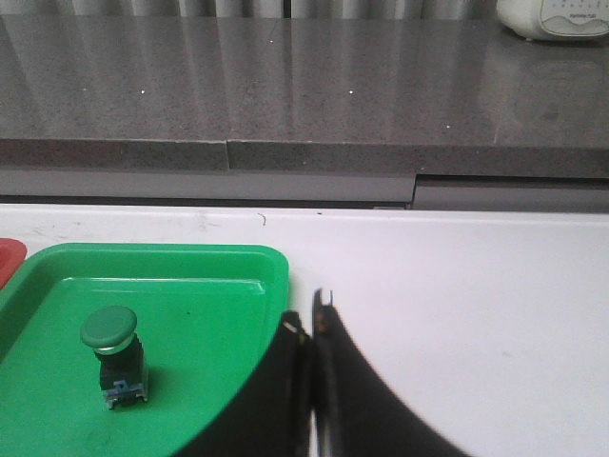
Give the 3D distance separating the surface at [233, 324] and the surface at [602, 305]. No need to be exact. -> 351 mm
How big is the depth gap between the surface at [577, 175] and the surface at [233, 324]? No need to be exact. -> 110 mm
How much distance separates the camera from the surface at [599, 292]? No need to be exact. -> 465 mm
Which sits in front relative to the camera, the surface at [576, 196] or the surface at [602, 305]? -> the surface at [602, 305]
